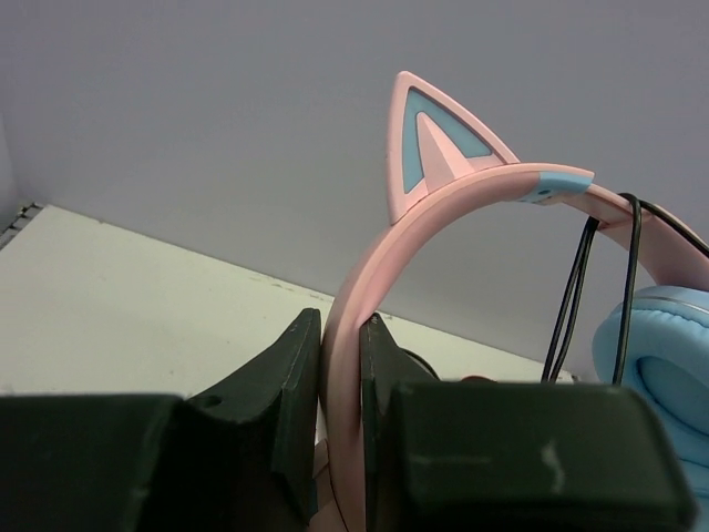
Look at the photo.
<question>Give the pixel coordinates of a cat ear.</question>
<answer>column 438, row 139</answer>
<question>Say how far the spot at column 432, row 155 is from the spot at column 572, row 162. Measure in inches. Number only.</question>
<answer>22.6</answer>
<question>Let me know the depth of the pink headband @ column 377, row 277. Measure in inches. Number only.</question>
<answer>5.1</answer>
